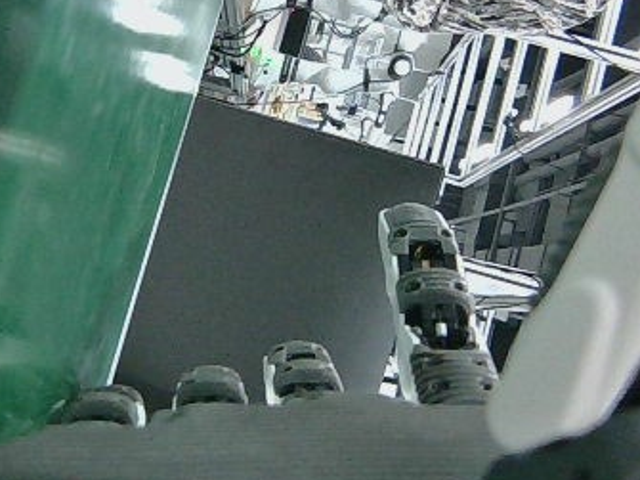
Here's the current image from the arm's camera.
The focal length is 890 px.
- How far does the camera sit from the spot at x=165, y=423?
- The camera is 0.124 m from the spot at x=165, y=423.
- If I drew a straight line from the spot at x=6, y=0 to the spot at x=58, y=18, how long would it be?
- The distance is about 0.023 m.
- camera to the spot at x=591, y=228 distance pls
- Roughly 0.092 m.
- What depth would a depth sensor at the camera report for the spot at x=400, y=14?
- Maybe 1.514 m.
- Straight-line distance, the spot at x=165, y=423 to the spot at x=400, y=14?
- It comes to 1.458 m.
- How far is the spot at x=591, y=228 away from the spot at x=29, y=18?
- Roughly 0.088 m in a straight line.
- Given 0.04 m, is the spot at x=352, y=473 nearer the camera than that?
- No.
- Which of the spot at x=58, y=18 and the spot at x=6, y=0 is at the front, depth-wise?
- The spot at x=6, y=0, I think.
